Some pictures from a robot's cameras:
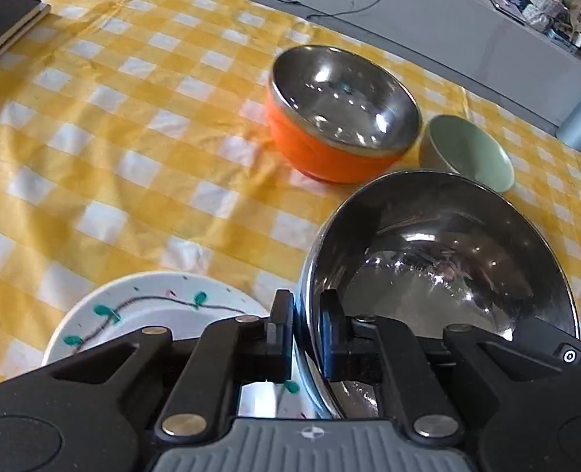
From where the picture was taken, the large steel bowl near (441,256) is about nineteen centimetres away.
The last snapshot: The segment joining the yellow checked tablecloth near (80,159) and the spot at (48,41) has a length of sixteen centimetres.
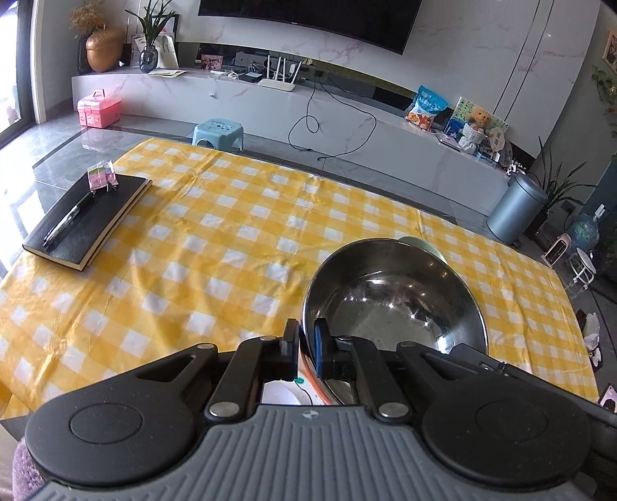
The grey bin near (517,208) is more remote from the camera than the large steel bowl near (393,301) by one hundred six centimetres.
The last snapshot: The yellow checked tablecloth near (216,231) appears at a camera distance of thirty-nine centimetres.
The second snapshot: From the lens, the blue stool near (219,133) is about one hundred eleven centimetres away.
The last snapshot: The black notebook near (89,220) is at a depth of thirty-one centimetres.
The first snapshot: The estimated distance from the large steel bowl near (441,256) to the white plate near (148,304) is fifteen centimetres.
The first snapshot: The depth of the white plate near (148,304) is twenty-two centimetres.
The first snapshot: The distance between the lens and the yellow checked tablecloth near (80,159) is twenty-seven centimetres.
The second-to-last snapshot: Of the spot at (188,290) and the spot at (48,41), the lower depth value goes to the spot at (188,290).
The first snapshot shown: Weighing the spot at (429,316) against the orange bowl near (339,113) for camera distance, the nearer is the spot at (429,316).
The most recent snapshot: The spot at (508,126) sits one hundred thirty-two centimetres from the camera.
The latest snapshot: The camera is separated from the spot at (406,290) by twenty centimetres.
